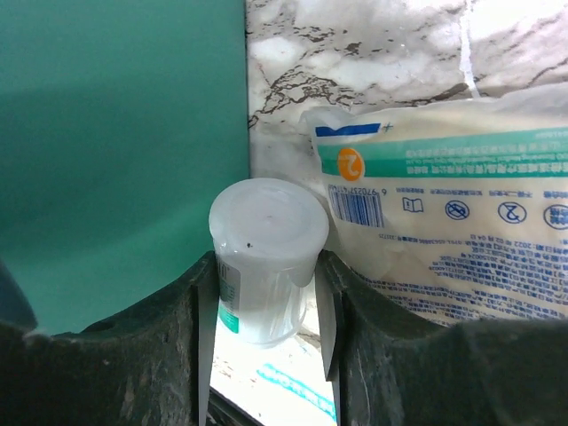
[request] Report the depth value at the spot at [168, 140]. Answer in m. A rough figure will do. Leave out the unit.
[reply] 0.12
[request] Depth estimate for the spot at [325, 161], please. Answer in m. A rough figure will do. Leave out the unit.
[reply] 0.11
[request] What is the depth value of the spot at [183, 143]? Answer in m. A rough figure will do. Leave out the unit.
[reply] 0.12
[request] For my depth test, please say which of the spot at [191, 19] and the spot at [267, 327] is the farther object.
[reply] spot at [267, 327]
